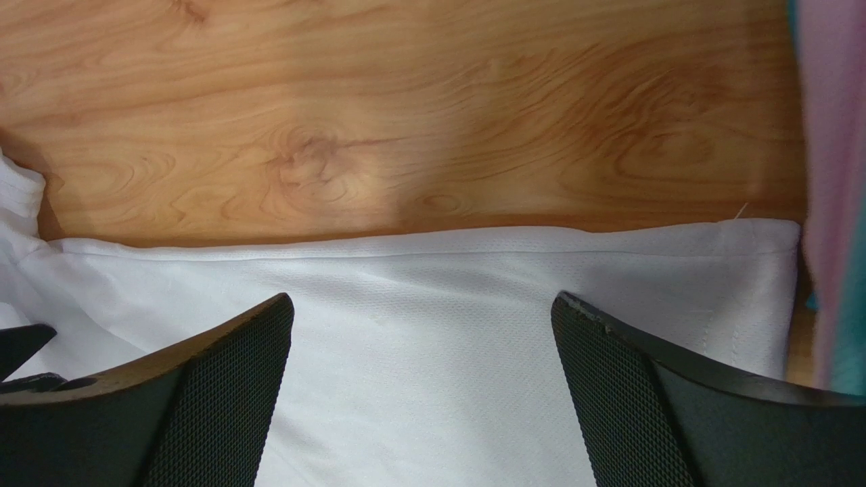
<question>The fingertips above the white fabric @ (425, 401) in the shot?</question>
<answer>Yes.</answer>
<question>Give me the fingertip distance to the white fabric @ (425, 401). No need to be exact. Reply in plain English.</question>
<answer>Around 72 mm to the white fabric.</answer>
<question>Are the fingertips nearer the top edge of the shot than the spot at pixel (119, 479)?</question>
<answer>Yes.</answer>
